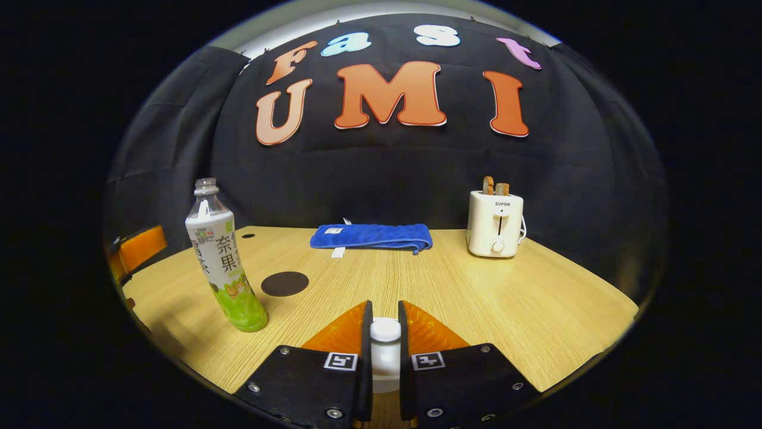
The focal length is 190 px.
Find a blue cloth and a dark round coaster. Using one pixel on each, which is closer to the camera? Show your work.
Blue cloth: pixel (355, 236), depth ≈ 53.4 cm
Dark round coaster: pixel (287, 283), depth ≈ 30.3 cm
Compare the depths: 30.3 < 53.4
Answer: dark round coaster
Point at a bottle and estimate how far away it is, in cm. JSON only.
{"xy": [223, 260], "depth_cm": 12.0}
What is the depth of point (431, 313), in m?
0.232
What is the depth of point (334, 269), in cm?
38.3
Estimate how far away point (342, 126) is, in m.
0.576
